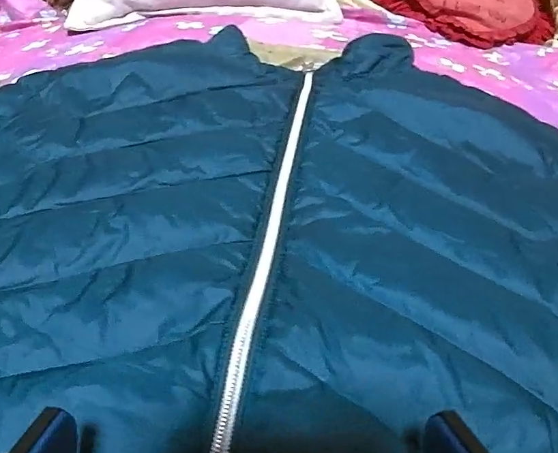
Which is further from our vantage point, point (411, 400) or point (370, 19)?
point (370, 19)

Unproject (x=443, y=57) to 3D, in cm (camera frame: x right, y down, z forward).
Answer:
(21.4, -22.6, 48.4)

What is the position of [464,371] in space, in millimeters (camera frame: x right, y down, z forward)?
(68, 50, 134)

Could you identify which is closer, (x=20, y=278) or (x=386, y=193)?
(x=20, y=278)

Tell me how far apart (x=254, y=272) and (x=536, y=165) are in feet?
0.734

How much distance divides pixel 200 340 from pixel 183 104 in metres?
0.185

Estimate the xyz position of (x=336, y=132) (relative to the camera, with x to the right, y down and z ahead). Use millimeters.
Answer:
(38, -62, 267)

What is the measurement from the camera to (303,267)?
0.180 meters

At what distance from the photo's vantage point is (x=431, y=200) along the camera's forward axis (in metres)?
0.222

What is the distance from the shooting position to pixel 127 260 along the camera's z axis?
174 mm

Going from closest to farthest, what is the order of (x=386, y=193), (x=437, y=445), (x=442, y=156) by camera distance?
(x=437, y=445)
(x=386, y=193)
(x=442, y=156)

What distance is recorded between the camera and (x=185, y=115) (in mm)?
267

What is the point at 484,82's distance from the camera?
1.434 ft

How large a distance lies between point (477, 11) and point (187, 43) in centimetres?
62.9

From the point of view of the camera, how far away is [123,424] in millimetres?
116

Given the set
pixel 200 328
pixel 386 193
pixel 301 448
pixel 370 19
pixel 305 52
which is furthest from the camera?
pixel 370 19

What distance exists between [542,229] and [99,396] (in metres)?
0.239

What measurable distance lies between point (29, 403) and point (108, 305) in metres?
0.050

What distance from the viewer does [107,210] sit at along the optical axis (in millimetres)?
195

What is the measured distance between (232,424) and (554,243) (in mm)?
197

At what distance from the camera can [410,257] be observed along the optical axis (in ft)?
0.615

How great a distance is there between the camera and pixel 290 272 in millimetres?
177

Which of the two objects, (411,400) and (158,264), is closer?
(411,400)
